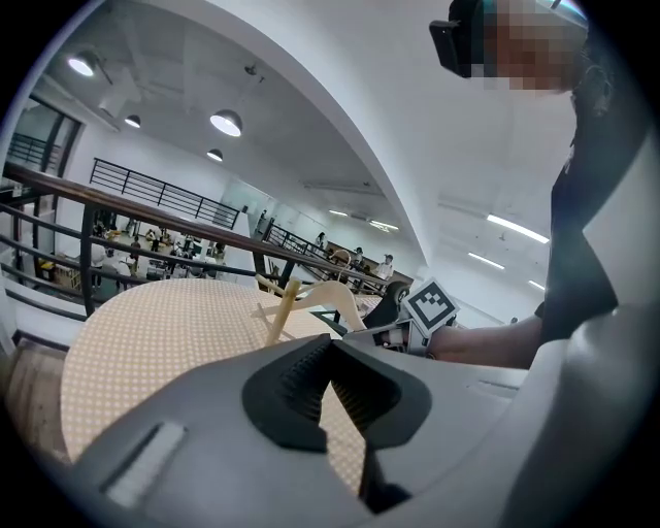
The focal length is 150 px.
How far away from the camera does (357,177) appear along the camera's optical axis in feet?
16.109

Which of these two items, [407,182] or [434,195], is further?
[434,195]

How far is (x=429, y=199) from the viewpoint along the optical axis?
321.3 centimetres

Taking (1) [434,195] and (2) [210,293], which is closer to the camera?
(2) [210,293]

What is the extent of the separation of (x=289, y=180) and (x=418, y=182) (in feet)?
20.010

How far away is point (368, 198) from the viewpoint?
226.35 inches

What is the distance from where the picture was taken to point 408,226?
2891 millimetres

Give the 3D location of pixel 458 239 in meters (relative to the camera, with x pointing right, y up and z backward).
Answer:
(5.025, 0.853, -5.068)

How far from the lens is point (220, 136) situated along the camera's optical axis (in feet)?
12.637

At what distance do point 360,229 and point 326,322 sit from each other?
7080 millimetres

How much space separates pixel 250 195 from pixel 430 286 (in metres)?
7.977

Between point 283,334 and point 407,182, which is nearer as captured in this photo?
point 283,334

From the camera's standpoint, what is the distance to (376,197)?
533.4 cm

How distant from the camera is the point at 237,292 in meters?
0.744

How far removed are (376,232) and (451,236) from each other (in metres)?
3.254

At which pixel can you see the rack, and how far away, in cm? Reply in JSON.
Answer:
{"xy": [281, 310], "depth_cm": 25.8}

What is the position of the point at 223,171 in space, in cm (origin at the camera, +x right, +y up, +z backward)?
(-426.5, 358.6, -496.9)

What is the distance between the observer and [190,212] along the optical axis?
15.129 feet

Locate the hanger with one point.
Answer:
(337,300)
